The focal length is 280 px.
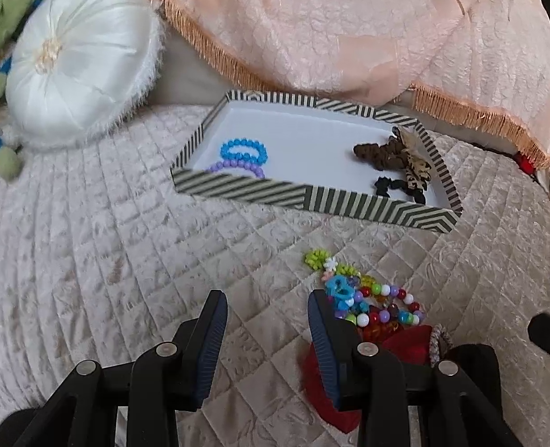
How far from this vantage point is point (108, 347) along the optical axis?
17.8 centimetres

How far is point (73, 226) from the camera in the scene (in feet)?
0.866

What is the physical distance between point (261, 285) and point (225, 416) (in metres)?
0.114

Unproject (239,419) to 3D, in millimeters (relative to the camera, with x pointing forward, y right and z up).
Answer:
(152, -23, -135)

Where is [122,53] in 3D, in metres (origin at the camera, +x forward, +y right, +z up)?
(0.327, -0.242, 0.274)

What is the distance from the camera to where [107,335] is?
7.26 inches

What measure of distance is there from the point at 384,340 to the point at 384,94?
396mm

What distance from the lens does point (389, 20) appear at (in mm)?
343

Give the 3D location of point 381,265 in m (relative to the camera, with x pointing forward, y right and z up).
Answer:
(0.250, 0.104, -0.040)

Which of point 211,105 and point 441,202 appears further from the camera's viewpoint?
point 211,105

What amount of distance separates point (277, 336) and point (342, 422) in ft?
0.279

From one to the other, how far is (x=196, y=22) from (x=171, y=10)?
2.16 inches

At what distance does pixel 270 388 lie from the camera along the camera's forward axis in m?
0.169

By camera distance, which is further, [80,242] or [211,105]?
[211,105]

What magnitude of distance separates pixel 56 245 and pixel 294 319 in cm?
27.5

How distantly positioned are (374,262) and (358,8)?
0.422 meters

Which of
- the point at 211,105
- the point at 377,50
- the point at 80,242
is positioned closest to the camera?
the point at 80,242

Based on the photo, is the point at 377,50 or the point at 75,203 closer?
the point at 75,203

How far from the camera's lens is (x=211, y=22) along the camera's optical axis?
382 millimetres

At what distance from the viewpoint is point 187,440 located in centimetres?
13.9

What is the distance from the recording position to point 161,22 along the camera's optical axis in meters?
0.357

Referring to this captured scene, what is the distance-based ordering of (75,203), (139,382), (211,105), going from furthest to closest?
1. (211,105)
2. (75,203)
3. (139,382)

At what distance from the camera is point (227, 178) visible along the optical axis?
275 mm
